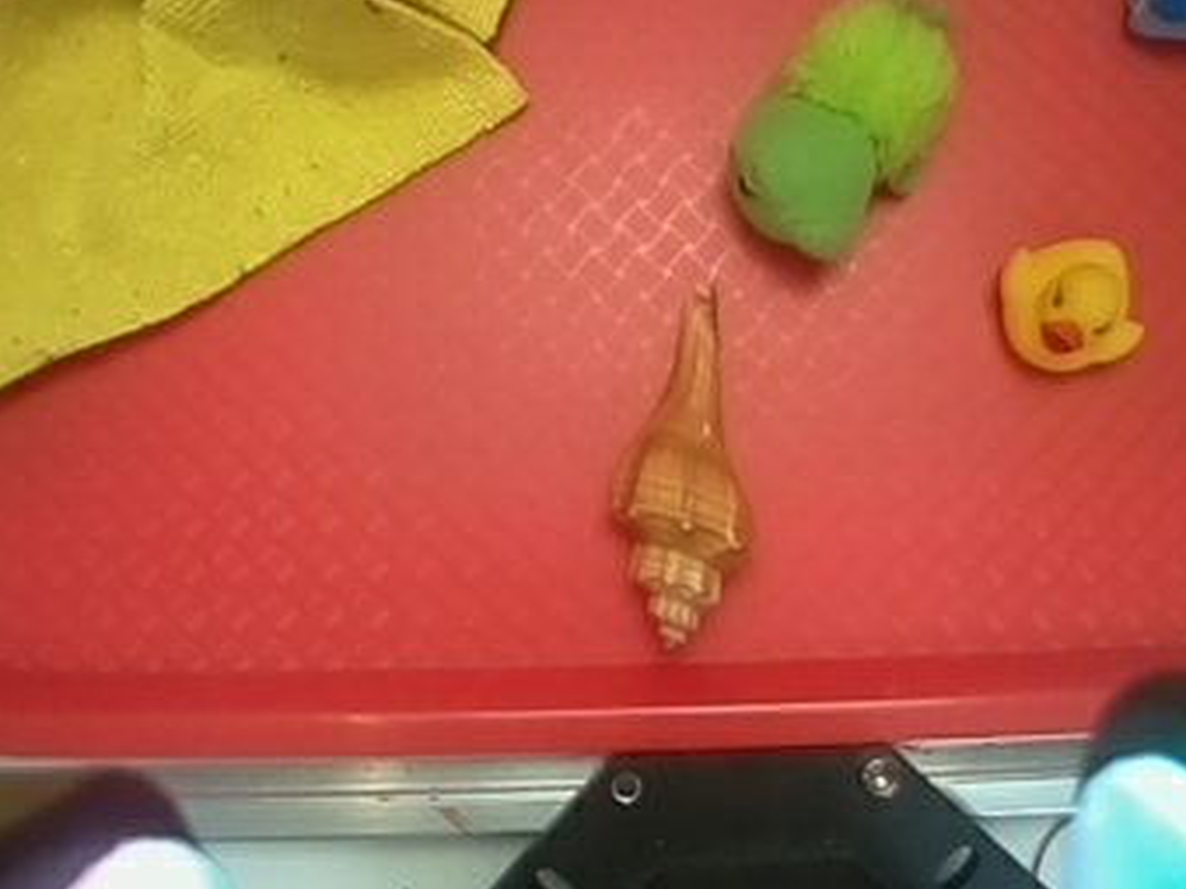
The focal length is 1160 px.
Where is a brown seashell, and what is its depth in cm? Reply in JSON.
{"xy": [680, 484], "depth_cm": 26.0}
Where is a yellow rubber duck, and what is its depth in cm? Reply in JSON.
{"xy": [1072, 313], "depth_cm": 27.0}
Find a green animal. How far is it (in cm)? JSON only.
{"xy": [848, 127], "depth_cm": 25.5}
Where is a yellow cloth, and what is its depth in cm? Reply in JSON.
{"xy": [134, 120], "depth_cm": 28.2}
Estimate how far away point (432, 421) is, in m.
0.28
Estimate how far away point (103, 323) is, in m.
0.28
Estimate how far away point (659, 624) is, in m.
0.26
